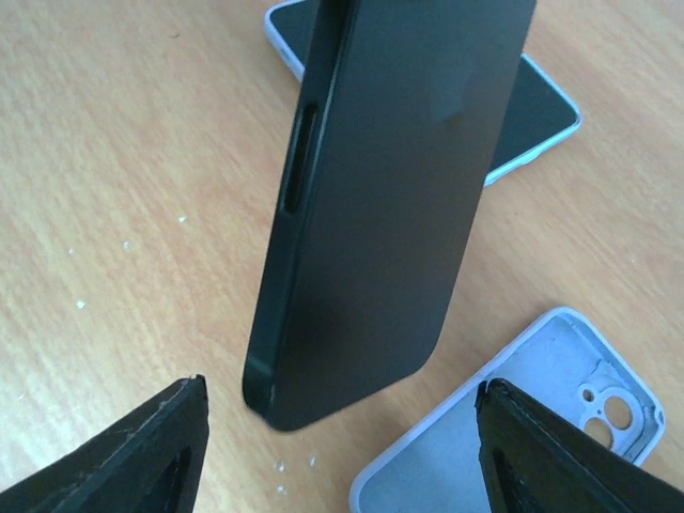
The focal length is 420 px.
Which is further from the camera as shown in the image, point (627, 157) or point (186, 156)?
point (627, 157)

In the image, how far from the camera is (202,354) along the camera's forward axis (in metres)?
0.192

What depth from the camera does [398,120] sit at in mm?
75

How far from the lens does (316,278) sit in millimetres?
72

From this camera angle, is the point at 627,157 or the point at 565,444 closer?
the point at 565,444

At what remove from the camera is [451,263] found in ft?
0.363

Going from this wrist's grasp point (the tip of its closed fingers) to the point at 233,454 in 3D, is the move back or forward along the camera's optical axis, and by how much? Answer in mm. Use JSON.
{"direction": "forward", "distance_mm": 84}

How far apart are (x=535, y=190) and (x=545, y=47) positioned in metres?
0.129

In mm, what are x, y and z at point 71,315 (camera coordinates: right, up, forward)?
(-122, -28, 190)

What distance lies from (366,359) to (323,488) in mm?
117

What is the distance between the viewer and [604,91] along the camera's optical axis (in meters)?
0.299

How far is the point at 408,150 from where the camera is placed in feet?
0.266

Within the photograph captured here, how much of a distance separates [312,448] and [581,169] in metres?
0.235

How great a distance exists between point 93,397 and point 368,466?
0.123m

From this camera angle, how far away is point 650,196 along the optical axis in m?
0.269

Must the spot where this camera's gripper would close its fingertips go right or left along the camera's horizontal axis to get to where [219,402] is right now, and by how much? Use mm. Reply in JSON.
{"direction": "left", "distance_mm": 54}

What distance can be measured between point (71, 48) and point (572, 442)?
30.3 centimetres

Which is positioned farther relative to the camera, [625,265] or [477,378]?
[625,265]

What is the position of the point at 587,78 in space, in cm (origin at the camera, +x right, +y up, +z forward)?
(18.0, 12.7, 30.2)

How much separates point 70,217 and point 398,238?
189 mm

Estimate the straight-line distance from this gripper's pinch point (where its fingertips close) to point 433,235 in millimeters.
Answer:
44

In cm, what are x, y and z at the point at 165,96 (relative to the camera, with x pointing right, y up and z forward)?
(-10.0, 9.1, 24.1)

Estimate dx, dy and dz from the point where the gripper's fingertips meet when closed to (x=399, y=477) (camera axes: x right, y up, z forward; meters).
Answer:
(0.026, -0.065, 0.089)

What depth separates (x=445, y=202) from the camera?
9.9 centimetres

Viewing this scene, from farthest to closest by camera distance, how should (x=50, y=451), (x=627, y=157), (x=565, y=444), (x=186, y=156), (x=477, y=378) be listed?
(x=627, y=157)
(x=186, y=156)
(x=477, y=378)
(x=50, y=451)
(x=565, y=444)

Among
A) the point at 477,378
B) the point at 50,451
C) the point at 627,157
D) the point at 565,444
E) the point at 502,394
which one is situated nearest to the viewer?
the point at 565,444

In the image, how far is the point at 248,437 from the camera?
0.182 m
